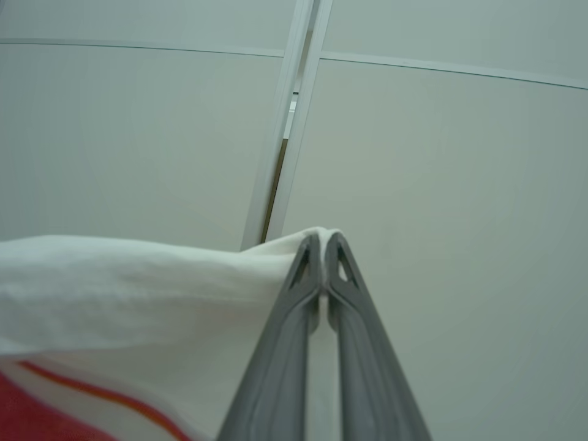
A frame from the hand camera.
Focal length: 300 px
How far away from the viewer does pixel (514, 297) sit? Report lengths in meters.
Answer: ~0.499 m.
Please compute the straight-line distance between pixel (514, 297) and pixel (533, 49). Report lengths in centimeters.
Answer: ~45.7 cm.
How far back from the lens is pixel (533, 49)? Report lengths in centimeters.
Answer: ~51.8 cm.
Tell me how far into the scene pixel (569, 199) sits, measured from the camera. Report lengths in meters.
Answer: ~0.485 m.
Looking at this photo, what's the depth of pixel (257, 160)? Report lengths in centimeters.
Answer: ~59.1 cm.
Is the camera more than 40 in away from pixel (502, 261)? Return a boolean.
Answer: False
